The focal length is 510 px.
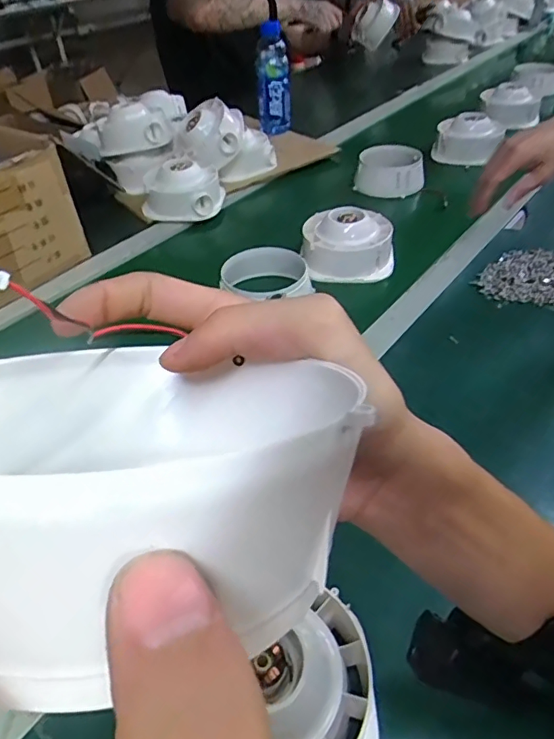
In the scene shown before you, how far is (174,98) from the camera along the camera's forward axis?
1.109 metres

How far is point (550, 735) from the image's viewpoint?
318 millimetres

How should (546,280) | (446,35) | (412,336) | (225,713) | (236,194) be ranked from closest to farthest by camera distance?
(225,713)
(412,336)
(546,280)
(236,194)
(446,35)

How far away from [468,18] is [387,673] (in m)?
1.629

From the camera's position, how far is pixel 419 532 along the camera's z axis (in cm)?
21.1

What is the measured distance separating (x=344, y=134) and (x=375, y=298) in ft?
2.879

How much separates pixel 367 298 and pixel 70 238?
1.470 ft

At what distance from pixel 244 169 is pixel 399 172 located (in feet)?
0.915

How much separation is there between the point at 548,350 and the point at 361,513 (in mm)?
493

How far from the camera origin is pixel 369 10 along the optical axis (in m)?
1.356

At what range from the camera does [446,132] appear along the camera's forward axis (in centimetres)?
97.6

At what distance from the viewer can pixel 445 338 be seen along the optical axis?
601mm

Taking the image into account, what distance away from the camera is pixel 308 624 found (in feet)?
1.072

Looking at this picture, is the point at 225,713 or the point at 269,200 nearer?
the point at 225,713

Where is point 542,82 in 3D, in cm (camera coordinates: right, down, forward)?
(62.6, -67.7, 120.0)

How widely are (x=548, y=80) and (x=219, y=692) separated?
147.5 cm

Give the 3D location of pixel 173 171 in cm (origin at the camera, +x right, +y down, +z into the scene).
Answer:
(-17.4, -33.2, 85.6)

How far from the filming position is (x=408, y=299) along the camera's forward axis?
68.1cm

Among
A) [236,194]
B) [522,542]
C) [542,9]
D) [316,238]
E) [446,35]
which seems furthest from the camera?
[542,9]

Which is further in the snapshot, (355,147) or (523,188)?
(355,147)

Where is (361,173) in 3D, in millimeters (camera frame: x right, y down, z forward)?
(149, -345, 894)

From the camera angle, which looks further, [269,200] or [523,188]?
[269,200]

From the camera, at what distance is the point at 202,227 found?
34.44 inches
